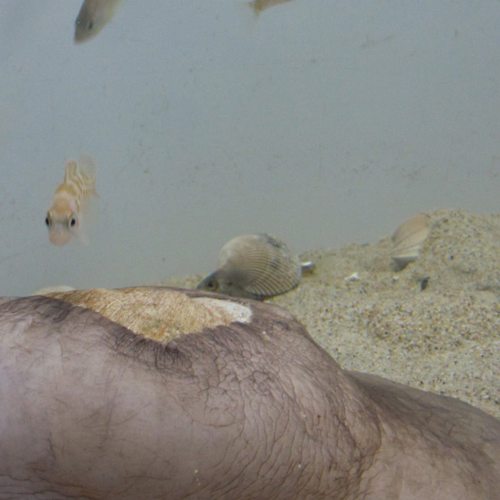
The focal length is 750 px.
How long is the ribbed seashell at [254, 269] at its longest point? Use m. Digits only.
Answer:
0.064
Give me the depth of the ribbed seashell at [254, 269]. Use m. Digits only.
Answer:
0.474
